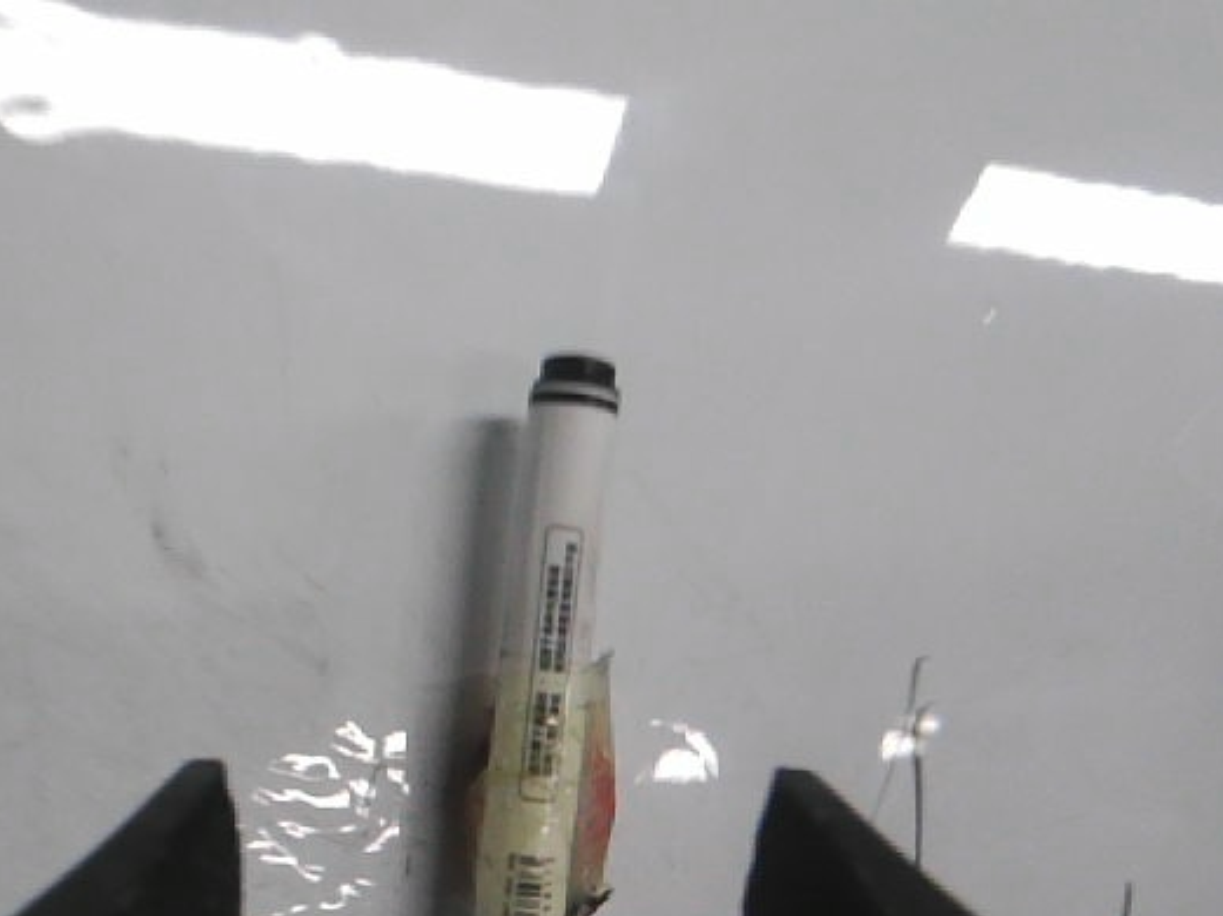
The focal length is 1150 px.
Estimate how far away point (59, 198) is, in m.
0.171
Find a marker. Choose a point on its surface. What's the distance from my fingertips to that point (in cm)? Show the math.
Where the fingertips would meet: at (499, 846), depth ≈ 11.6 cm
Marker: at (531, 785), depth ≈ 18.6 cm
Ahead = object depth - fingertip depth = 18.6 - 11.6 = 7.0 cm
Right of the fingertips ≈ 0.5 cm
Down from the fingertips ≈ 1.0 cm
Straight-line distance = √(ahead² + right² + down²) = √(7.0² + 0.5² + 1.0²) = 7.1 cm
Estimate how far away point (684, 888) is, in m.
0.221
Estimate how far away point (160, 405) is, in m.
0.178
